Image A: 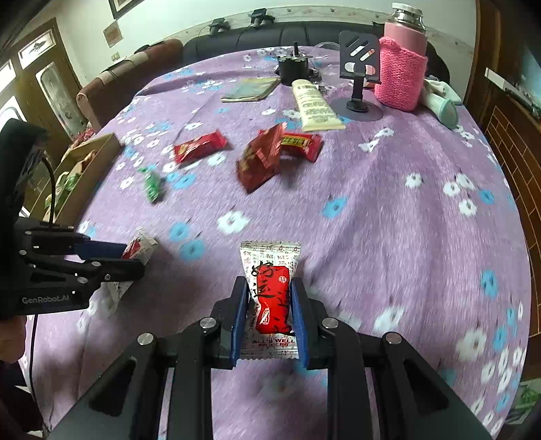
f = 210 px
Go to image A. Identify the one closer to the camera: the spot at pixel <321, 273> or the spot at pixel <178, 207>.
the spot at pixel <321, 273>
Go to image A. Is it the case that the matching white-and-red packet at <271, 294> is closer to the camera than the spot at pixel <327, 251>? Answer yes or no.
yes
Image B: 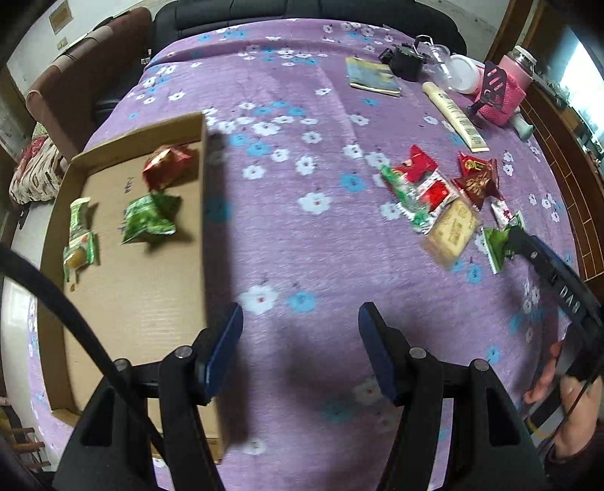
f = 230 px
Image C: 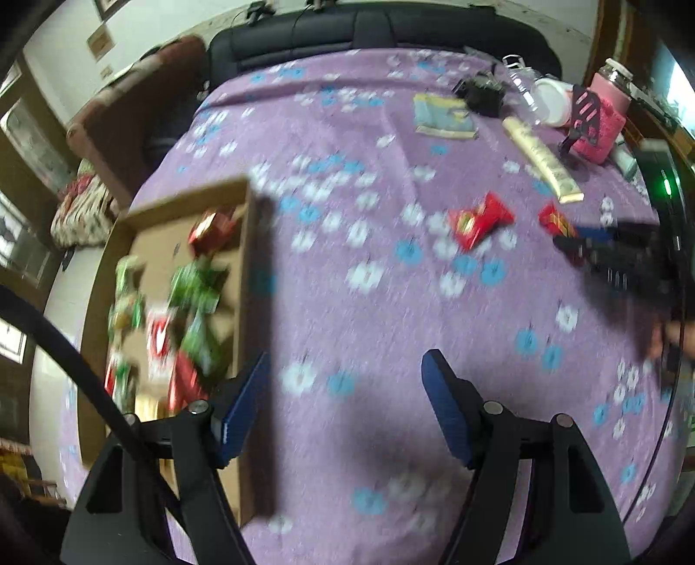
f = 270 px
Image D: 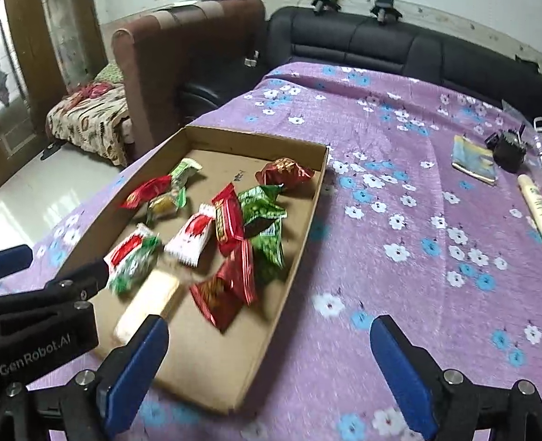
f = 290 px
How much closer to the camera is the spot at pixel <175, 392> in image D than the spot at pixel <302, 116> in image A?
7.6 cm
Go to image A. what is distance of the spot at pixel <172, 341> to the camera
6.8 cm
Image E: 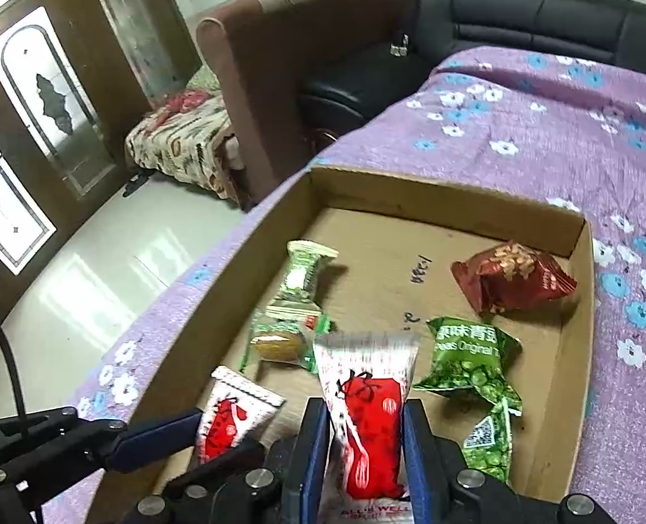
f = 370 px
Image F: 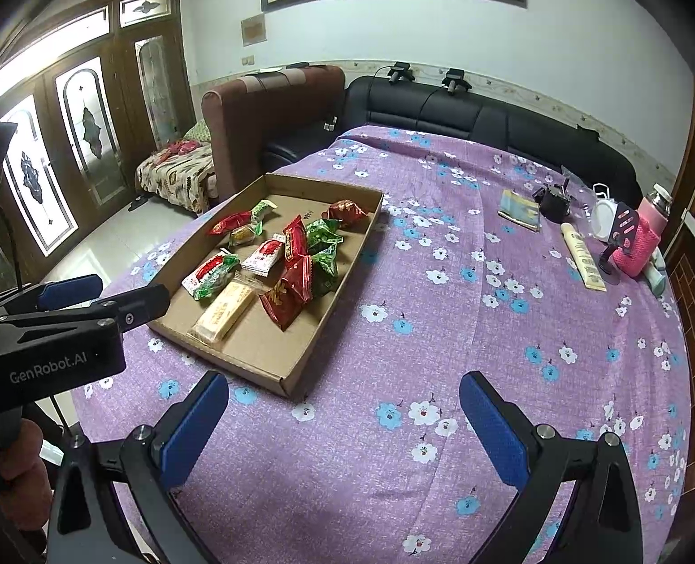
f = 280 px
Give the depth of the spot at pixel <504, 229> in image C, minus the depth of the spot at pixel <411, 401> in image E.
10.7 cm
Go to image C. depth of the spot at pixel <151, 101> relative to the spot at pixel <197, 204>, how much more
54.5 cm
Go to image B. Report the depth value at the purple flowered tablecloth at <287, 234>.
18.7 cm
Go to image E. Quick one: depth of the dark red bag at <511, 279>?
17.2 cm
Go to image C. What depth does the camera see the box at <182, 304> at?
18.7 cm
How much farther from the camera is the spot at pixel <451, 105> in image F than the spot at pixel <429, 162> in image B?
94.8 cm
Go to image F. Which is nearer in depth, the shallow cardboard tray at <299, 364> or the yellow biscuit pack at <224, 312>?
the shallow cardboard tray
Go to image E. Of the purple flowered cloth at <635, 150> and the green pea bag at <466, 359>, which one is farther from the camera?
the purple flowered cloth
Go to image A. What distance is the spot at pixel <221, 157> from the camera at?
23.0 cm
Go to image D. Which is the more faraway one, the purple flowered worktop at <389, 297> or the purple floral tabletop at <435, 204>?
the purple floral tabletop
